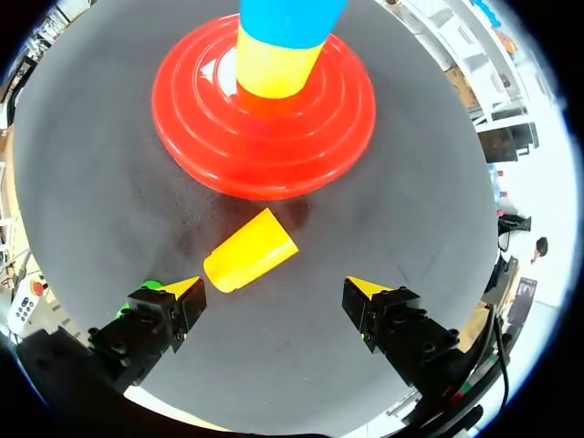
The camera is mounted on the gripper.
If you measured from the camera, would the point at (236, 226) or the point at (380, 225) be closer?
point at (236, 226)
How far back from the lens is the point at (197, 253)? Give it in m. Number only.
0.125
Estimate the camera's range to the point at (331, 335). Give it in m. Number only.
0.147
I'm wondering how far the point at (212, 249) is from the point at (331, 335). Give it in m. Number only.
0.130
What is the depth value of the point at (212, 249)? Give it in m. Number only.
0.126
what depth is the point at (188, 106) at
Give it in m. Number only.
0.096
